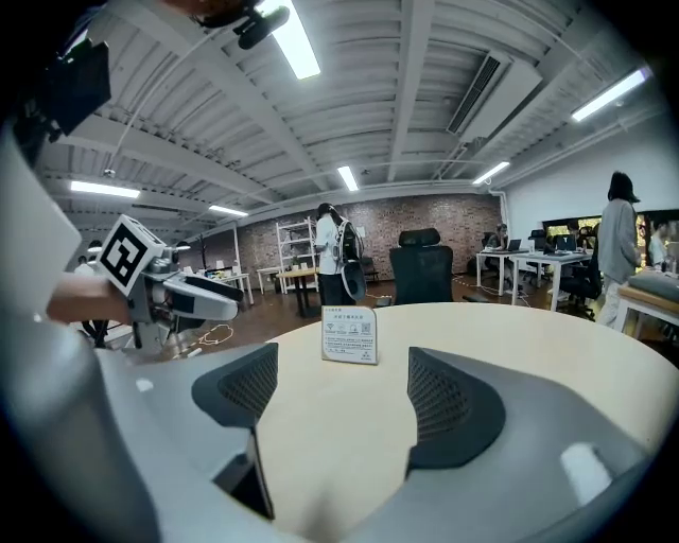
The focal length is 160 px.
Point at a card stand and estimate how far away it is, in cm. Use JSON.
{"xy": [349, 335], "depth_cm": 30.8}
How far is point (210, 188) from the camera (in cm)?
286.3
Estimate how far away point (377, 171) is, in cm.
334.6
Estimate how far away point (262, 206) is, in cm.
438.9
